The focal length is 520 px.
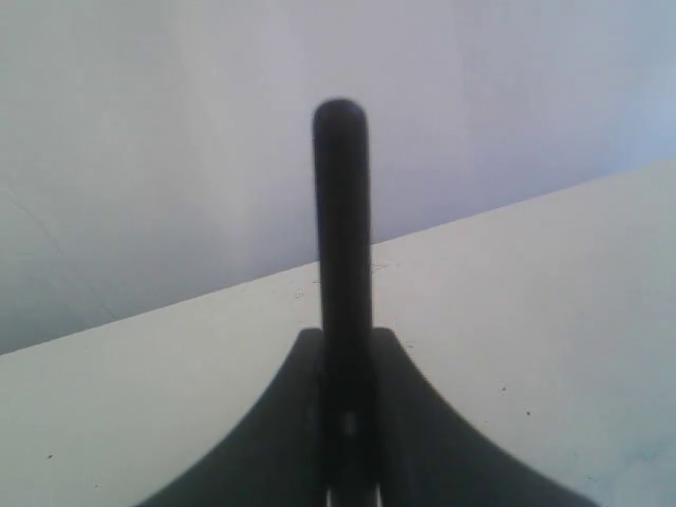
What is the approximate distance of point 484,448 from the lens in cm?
7.3

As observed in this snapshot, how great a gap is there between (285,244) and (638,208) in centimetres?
34.2

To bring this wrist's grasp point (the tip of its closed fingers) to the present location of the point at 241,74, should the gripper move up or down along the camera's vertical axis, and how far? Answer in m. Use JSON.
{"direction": "up", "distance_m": 0.174}

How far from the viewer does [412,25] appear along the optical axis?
0.466 metres

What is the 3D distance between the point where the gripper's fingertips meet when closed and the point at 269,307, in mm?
356

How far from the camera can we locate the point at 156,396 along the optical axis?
420 mm

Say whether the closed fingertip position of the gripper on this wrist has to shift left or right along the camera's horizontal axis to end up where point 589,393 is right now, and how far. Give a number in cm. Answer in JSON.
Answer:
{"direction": "right", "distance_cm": 15.9}

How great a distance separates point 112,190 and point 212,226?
0.103 metres

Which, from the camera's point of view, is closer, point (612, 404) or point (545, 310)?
point (612, 404)

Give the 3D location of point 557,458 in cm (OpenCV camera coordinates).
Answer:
(12.9, 13.3, 30.7)

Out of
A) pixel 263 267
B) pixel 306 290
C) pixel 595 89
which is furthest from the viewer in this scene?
pixel 263 267

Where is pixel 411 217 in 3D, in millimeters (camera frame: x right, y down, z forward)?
(83, -16, 581)

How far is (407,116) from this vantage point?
0.514 meters

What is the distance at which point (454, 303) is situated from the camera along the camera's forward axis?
41.9 centimetres

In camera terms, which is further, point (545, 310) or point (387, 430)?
point (545, 310)

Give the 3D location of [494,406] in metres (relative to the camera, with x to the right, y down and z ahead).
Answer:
(0.103, 0.114, 0.342)

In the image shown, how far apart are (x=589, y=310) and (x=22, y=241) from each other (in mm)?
534

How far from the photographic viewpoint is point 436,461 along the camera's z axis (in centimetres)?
6.9

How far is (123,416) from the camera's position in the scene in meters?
0.412

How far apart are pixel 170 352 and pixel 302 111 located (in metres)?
0.250

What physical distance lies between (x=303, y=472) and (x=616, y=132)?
57.6 centimetres

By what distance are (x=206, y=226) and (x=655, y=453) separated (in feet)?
1.411

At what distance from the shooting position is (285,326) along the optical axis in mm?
446

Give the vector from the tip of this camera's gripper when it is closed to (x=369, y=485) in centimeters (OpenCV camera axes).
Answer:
(0.5, 1.4, -2.1)

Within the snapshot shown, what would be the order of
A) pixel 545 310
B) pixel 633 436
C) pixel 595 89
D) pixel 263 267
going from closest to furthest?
pixel 633 436 < pixel 545 310 < pixel 595 89 < pixel 263 267

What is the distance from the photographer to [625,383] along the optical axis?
33.2cm

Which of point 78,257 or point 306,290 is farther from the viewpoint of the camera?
point 78,257
